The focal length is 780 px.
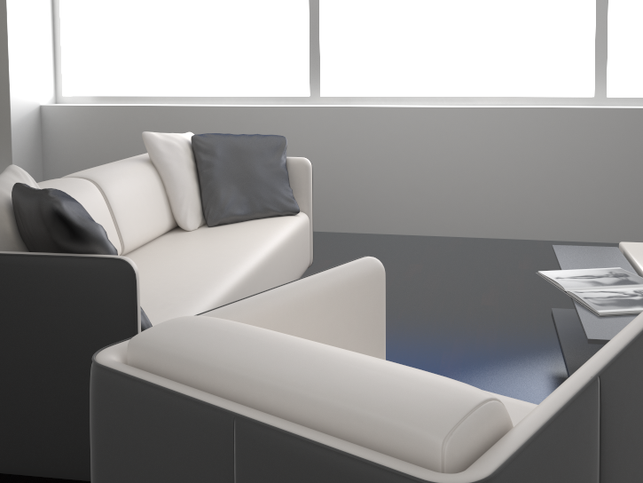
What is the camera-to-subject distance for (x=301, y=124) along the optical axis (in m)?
5.34

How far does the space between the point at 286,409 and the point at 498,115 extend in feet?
13.6

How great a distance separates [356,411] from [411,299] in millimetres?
2851

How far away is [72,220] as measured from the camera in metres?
2.06

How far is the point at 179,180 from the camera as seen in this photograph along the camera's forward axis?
3.80m

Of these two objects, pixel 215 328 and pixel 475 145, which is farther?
pixel 475 145

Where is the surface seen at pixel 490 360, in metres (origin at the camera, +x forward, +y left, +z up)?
(3.15, -0.66, -0.46)

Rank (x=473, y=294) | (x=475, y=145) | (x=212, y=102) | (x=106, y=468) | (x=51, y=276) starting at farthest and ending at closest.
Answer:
1. (x=212, y=102)
2. (x=475, y=145)
3. (x=473, y=294)
4. (x=51, y=276)
5. (x=106, y=468)

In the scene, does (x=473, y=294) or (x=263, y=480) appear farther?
(x=473, y=294)

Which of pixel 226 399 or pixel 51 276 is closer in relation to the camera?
pixel 226 399

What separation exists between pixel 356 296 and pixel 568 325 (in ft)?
5.97

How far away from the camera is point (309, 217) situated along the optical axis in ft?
13.9

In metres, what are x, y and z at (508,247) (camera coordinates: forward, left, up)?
(4.96, -1.18, -0.03)

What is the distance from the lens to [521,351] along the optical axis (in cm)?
323

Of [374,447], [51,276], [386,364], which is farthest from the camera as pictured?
[51,276]

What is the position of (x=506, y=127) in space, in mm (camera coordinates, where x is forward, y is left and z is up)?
(5022, -1212, 738)

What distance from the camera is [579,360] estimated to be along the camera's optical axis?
3.07 metres

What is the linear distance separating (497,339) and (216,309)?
1991mm

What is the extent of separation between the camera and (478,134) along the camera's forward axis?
5.08 meters

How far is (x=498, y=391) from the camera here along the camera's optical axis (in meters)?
2.86

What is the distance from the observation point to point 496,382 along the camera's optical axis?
9.64 feet

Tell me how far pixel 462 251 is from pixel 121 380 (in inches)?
147

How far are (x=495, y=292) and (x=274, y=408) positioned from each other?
2.98m
